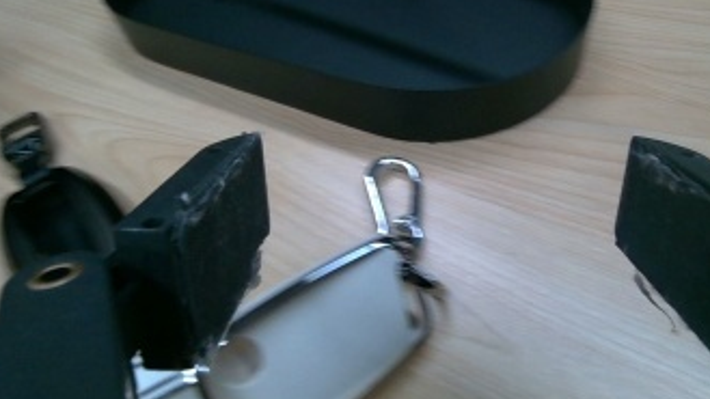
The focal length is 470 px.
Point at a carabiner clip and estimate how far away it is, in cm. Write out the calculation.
Position in the image: (402, 227)
Edge pixels: (373, 210), (419, 207)
Apparent span = √((419 - 373)² + (210 - 207)²) = 46 px
True span ≈ 1.8 cm
Depth = focal length × true span / apparent span = 470 × 1.8 / 46 = 18.4 cm
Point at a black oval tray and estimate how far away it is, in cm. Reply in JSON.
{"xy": [398, 20], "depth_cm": 27.4}
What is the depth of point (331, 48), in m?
0.26
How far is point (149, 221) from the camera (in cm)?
6.6
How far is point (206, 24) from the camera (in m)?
0.29
